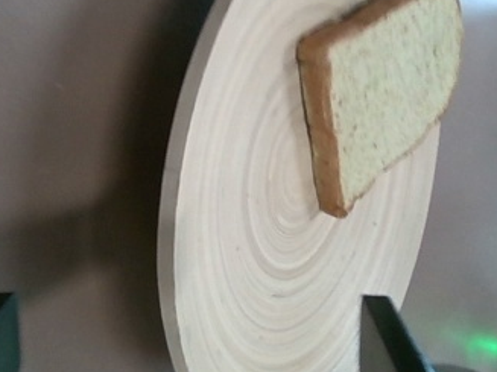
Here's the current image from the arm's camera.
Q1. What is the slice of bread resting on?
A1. a round, pale wooden board

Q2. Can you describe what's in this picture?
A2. A slice of bread with a brown crust sits on a round, pale wooden board with ring patterns, with dark gripper fingers at the edges of the view.

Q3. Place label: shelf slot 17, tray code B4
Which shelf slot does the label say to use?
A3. slot 17

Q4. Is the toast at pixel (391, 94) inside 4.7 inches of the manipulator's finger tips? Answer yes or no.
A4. No

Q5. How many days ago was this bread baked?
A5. can't tell from the photo

